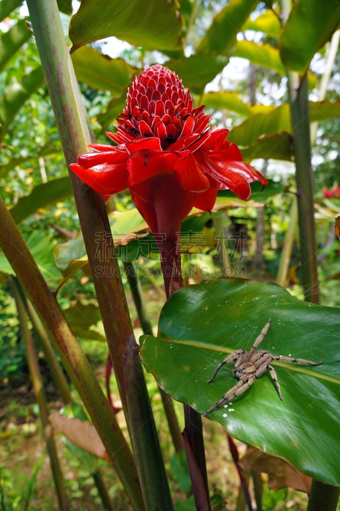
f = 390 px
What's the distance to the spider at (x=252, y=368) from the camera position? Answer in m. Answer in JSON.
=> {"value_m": 0.245}
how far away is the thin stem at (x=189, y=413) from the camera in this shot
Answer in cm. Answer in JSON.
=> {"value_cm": 26.9}
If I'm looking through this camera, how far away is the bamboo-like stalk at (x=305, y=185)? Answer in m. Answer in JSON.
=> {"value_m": 0.510}
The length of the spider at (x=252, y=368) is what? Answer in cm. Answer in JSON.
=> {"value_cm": 8.1}
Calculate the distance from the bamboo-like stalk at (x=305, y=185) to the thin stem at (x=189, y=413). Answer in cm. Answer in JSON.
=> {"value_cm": 35.2}
